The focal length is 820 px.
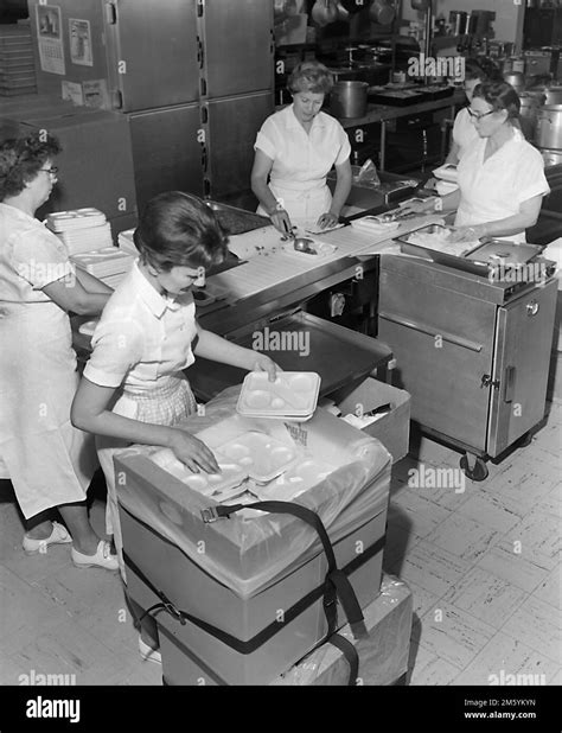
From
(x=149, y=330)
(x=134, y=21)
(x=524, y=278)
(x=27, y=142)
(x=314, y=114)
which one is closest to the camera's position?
(x=149, y=330)

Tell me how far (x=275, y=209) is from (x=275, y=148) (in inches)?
12.5

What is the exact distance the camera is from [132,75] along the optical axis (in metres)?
4.79

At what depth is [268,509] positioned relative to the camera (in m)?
1.80

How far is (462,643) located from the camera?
2.69 metres

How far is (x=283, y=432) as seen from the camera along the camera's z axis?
2.26 m

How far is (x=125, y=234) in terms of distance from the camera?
3.40m

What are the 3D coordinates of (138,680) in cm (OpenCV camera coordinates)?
(-44, 96, 253)

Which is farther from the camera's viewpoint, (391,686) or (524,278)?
(524,278)

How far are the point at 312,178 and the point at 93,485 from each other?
1844mm

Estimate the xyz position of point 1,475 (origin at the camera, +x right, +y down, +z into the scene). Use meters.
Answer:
(-1.02, 0.40, 3.02)

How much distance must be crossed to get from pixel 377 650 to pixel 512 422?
1667 mm

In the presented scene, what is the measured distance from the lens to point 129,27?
4695 mm

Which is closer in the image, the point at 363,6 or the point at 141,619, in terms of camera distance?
the point at 141,619

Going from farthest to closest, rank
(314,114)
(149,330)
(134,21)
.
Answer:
(134,21), (314,114), (149,330)

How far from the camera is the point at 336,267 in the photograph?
3432mm

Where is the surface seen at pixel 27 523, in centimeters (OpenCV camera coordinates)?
(-97, 60, 317)

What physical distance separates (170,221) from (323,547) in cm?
86

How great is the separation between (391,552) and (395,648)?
893 mm

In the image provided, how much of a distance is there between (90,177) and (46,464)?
1705 millimetres

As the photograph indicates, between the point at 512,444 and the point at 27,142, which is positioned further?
the point at 512,444

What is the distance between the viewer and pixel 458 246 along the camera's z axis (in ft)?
11.6

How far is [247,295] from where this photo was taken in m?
3.16
